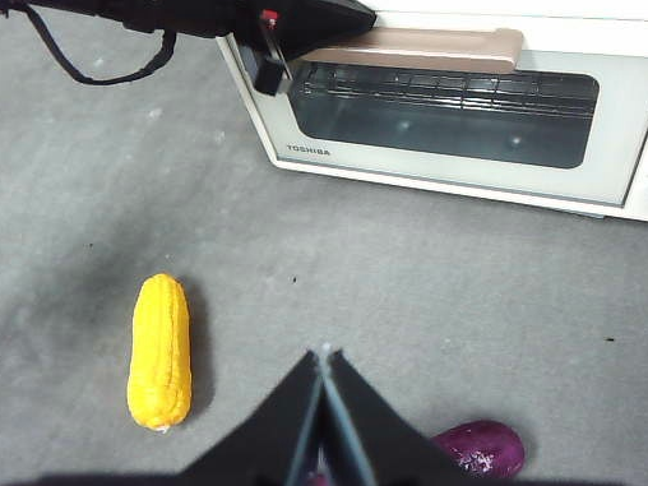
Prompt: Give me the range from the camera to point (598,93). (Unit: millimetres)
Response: 352 millimetres

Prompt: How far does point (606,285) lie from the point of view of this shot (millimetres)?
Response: 432 millimetres

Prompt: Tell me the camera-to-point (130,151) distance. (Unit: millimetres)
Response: 621 millimetres

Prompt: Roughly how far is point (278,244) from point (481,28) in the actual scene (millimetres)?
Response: 254 millimetres

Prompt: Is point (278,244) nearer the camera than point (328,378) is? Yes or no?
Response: no

